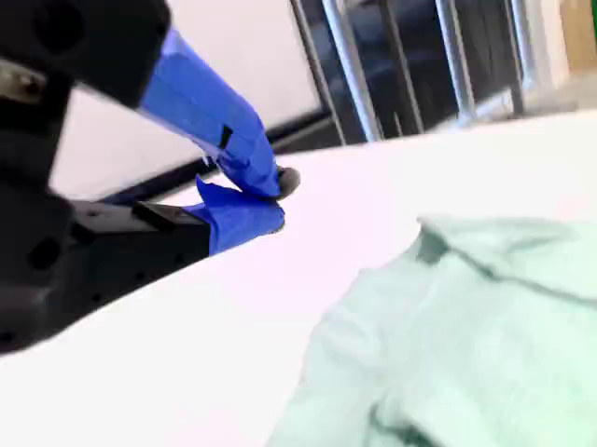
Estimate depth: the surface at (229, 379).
8.7 in.
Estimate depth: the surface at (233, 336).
10.1 in.
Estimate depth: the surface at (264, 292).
11.8 in.
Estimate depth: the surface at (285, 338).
9.3 in.
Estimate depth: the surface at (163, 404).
8.7 in.
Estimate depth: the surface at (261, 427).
7.1 in.
